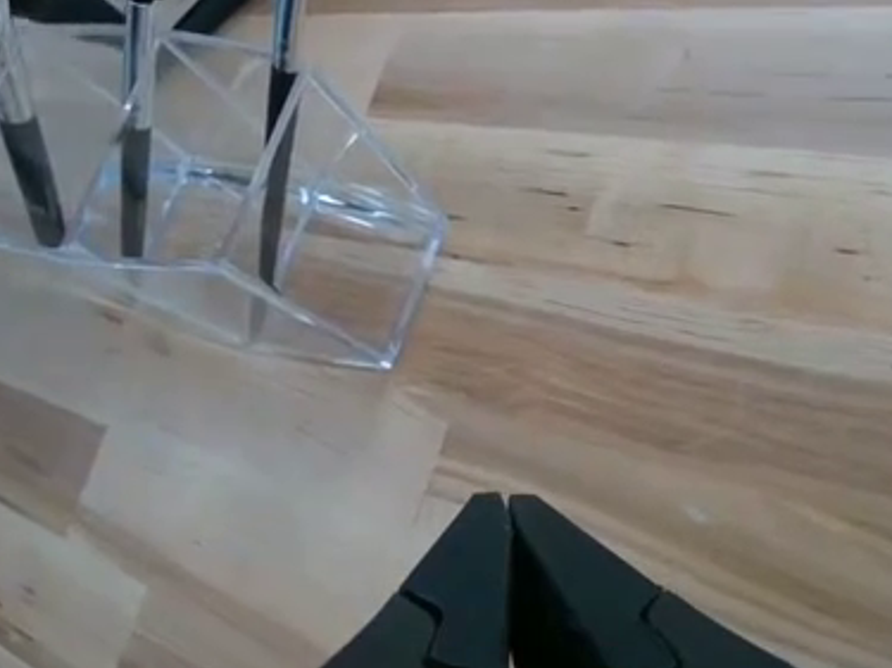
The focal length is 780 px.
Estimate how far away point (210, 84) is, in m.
0.32
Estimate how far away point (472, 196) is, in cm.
24.5
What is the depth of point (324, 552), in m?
0.23
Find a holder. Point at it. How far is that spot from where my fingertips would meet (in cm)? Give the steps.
Where the fingertips would meet: at (515, 521), depth ≈ 10.9 cm
Holder: at (357, 222), depth ≈ 26.3 cm
Forward = object depth - fingertip depth = 26.3 - 10.9 = 15.4 cm
Right of the fingertips ≈ -3.9 cm
Down from the fingertips ≈ -7.5 cm
Total distance = sqrt(forward^2 + right^2 + down^2) = sqrt(15.4^2 + (-3.9)^2 + (-7.5)^2) = 17.6 cm
